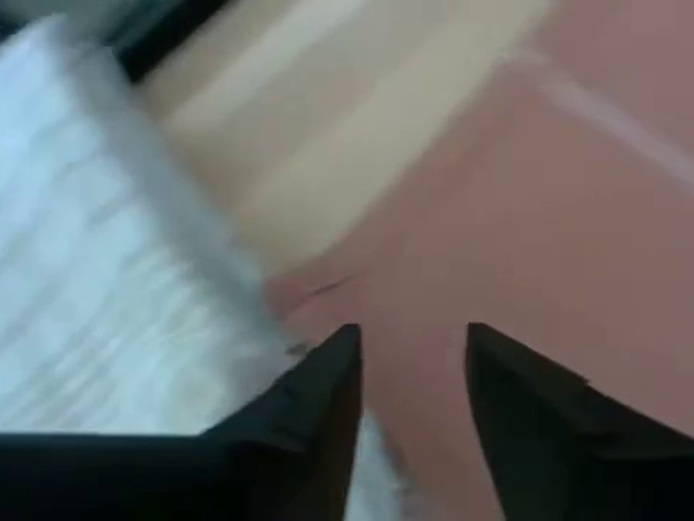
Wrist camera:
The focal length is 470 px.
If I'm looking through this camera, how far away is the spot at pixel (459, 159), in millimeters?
192
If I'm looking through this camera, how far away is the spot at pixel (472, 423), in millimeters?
166
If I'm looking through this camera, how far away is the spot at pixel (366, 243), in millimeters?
194
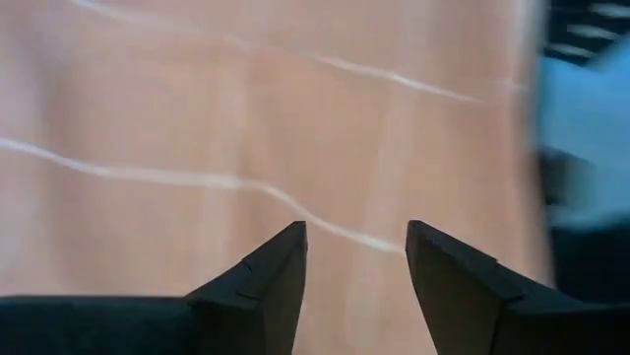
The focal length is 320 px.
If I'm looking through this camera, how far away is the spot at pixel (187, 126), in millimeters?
301
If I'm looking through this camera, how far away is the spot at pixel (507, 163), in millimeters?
328
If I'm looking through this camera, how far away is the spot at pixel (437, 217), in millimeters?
299
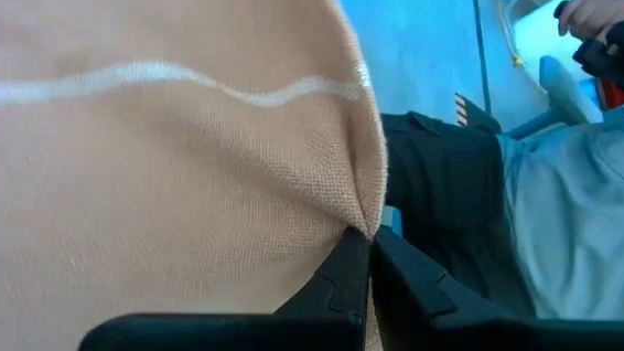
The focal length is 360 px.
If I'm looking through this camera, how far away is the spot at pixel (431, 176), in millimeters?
610
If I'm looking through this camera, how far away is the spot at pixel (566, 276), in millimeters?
483
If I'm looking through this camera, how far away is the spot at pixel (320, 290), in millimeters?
65
